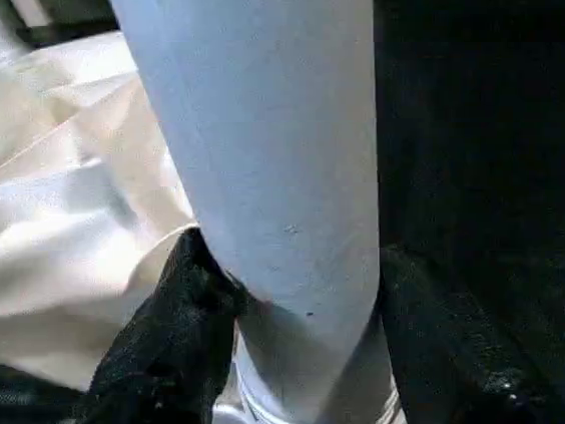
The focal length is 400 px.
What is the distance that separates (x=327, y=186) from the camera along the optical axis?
0.068 meters

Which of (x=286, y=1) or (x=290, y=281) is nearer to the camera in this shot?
(x=286, y=1)

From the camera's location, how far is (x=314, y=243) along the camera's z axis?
72mm

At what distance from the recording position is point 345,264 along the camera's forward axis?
0.253 feet

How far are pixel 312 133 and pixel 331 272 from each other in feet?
0.093

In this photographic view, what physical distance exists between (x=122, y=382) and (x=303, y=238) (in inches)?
1.52

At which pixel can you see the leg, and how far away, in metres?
(272, 148), 0.062 metres

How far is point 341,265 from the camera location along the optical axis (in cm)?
7.7

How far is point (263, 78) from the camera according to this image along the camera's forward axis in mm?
55

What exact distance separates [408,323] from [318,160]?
4.1 cm

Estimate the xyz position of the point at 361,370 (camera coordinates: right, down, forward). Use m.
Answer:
(0.019, 0.039, 0.095)

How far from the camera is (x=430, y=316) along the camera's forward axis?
0.075 meters

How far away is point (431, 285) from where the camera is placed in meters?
0.080

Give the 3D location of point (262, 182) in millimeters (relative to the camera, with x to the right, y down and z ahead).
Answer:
(-3, -5, 65)

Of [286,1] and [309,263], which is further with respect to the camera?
[309,263]

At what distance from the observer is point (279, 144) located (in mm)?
61

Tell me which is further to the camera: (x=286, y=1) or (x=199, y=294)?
(x=199, y=294)
